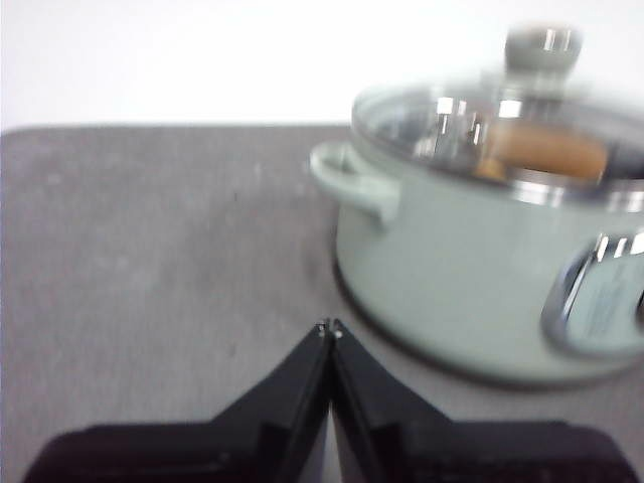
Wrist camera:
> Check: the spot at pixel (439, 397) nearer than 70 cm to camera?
Yes
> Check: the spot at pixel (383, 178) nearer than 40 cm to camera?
Yes
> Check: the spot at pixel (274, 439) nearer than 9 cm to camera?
Yes
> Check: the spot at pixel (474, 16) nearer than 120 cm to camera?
Yes
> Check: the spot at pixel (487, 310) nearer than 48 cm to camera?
Yes
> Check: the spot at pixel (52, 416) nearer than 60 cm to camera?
Yes
